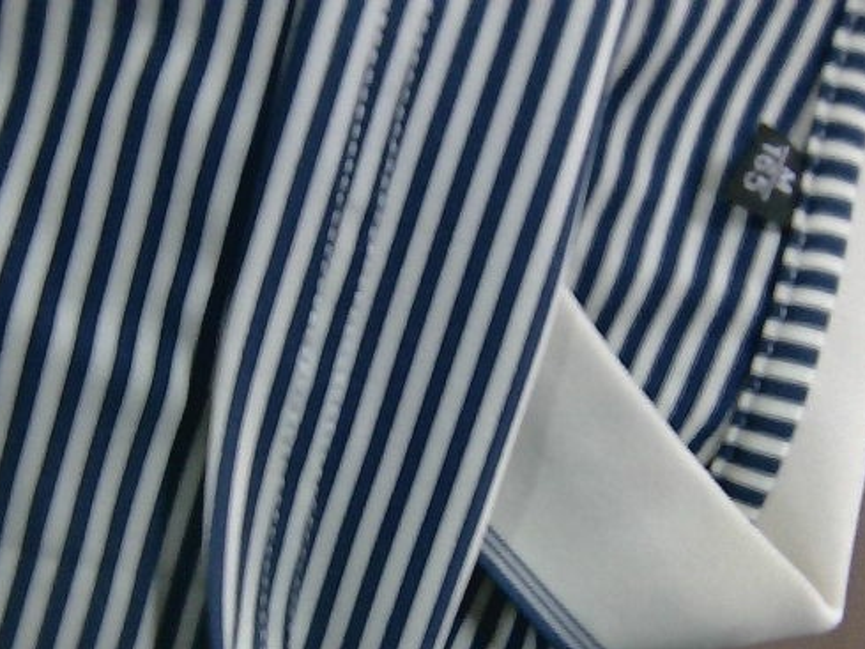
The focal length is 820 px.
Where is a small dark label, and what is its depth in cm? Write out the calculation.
Location: (766, 175)
Opposite edges: (752, 212), (787, 140)
Size in pixels = √((787 − 752)² + (212 − 140)²) = 80 px
Physical size ≈ 1.4 cm
Distance = focal length × physical size ÷ size in pixels = 820 × 1.4 ÷ 80 = 14.3 cm
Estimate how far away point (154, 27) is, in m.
0.12
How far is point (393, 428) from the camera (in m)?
0.13
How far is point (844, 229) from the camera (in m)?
0.14
